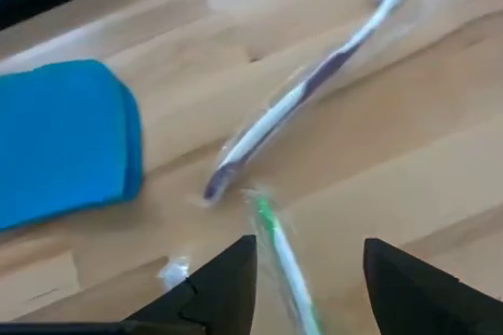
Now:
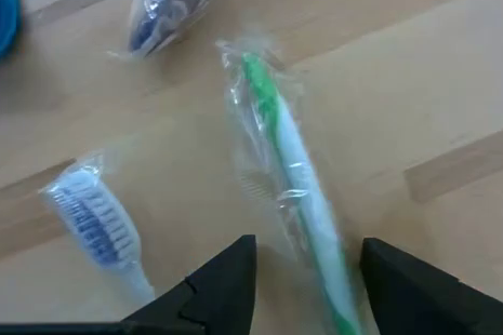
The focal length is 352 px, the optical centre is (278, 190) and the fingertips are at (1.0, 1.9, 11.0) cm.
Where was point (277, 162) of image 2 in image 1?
[274, 258]
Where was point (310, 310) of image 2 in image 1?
out of view
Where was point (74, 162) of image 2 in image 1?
[168, 259]
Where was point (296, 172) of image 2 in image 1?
[285, 265]
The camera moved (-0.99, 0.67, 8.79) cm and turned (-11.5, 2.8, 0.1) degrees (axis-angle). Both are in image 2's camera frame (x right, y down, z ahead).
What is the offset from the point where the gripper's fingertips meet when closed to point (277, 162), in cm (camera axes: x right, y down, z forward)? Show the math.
In image 1: (274, 258)
Lens distortion: small
Without the rotation = (274, 258) rotated by (11.5, -2.8, -0.1) degrees = (257, 187)
Shift in y = 187 − 162 = 25 px
Pixels from centre = 187 − 190 = -3 px
Depth = (focal length × move down − pixels from centre × move ahead) / shift = (352 × 0.67 − (-3) × 8.79) / 25 = (235.84 − (-26.37)) / 25 = 262.21 / 25 = 10.5 cm
Right of the camera = (x − centre x) × depth / focal length = (277 − 278) × 10.5 / 352 = 0.0 cm
Down from the camera = (y − centre y) × depth / focal length = (162 − 190) × 10.5 / 352 = -0.8 cm
From the fingertips = (right, down, depth) − fingertips = (0.0, -0.8, 10.5) − (1.0, 1.9, 11.0) = (-1.0, -2.7, -0.5) cm
If I closed now, would that point be between the fingertips? no
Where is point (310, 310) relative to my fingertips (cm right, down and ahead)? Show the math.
In image 1: out of view, so can't triangulate
Depth ≈ 10.7 cm
Right of the camera = (x − centre x) × depth / focal length = (310 − 278) × 10.7 / 352 = 1.0 cm
Down from the camera = (y − centre y) × depth / focal length = (310 − 190) × 10.7 / 352 = 3.6 cm
From the fingertips = (right, down, depth) − fingertips = (1.0, 3.6, 10.7) − (1.0, 1.9, 11.0) = (0.0, 1.7, -0.3) cm
If I closed now, would that point be between the fingertips? maybe
